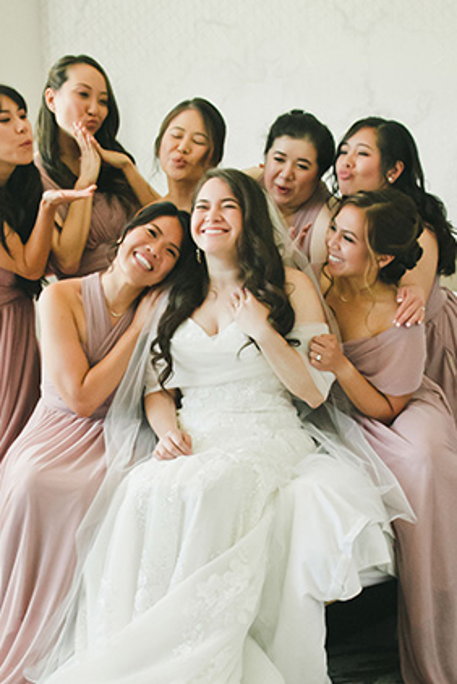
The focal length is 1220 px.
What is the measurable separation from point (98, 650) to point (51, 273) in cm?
122

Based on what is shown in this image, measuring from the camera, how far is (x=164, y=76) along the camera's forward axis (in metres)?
5.80

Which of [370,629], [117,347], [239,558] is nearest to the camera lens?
[239,558]

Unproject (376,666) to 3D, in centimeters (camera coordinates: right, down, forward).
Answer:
(39, 86, 319)

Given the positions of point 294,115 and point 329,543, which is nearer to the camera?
point 329,543

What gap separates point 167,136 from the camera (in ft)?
11.3

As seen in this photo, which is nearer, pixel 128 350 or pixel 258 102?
pixel 128 350

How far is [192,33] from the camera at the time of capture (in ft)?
18.8

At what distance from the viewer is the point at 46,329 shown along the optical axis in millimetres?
3045

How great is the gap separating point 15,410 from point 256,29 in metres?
2.83

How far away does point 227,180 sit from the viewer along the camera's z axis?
2.98 m

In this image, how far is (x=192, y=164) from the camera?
135 inches

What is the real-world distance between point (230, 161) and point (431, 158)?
1001mm

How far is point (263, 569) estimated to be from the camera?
2609 millimetres

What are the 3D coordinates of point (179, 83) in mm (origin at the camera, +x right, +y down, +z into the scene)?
(-231, -1197, 5754)

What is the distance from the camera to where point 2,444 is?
3.24 metres

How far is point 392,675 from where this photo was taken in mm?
3101

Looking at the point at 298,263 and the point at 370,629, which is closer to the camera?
the point at 298,263

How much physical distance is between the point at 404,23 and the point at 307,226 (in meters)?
2.10

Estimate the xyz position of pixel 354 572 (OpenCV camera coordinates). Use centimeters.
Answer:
(27, 50, 260)

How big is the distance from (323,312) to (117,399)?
0.56m

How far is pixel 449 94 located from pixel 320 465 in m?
2.68

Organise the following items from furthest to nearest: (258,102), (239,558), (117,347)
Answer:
(258,102), (117,347), (239,558)
